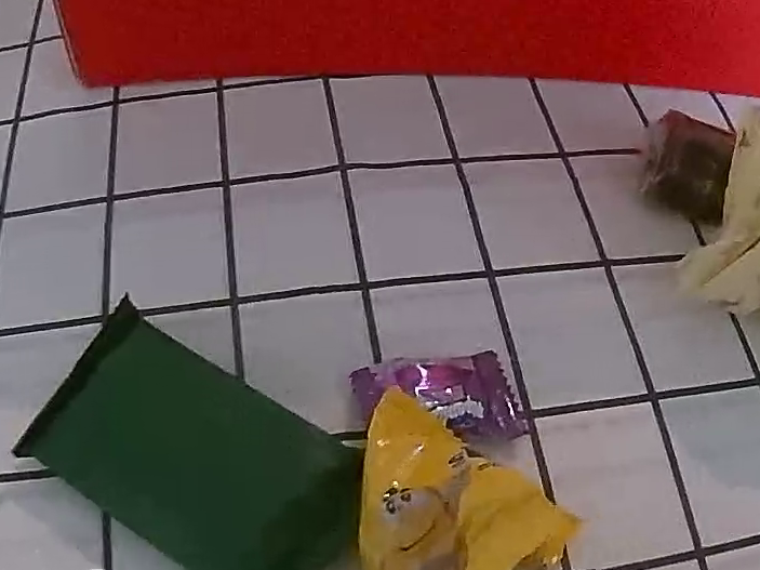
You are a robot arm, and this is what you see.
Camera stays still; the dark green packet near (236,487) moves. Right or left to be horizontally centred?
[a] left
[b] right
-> b
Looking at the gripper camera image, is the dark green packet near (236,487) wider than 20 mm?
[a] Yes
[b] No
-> a
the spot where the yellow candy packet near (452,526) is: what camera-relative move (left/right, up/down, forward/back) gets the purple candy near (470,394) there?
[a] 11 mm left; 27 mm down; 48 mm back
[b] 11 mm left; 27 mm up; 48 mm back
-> a
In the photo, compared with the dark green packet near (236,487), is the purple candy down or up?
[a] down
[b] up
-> b
